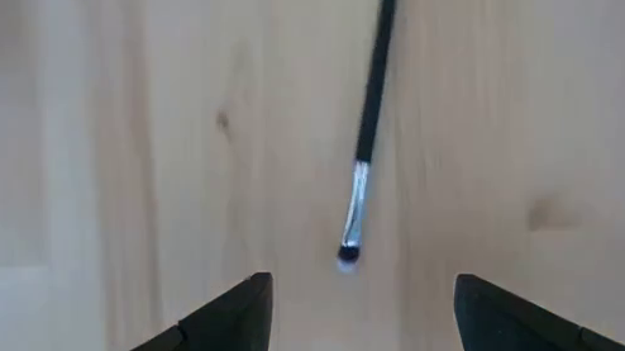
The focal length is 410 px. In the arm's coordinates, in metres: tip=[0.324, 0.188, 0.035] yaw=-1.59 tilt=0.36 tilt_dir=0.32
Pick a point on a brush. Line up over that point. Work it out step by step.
Brush: pixel (352, 232)
Going straight down, the gripper lands at: (372, 268)
Gap right in the picture: about -0.007 m
Gap up in the picture: about 0.013 m
Picture right, in the arm's axes = (cos(yaw), sin(yaw)) = (cos(-1.59), sin(-1.59)) = (-0.019, -1.000)
Picture up, in the arm's axes = (-sin(yaw), cos(yaw)) = (1.000, -0.019)
Move = gap right * picture right + gap up * picture up = -0.007 * (-0.019, -1.000) + 0.013 * (1.000, -0.019) = (0.013, 0.007) m
Goal = tip + move = (0.324, 0.188) + (0.013, 0.007) = (0.337, 0.195) m
Distance to move = sqrt(0.013^2 + 0.007^2) = 0.015 m
Lined up to begin with (within 0.02 m)? 0.015 < 0.02, so yes
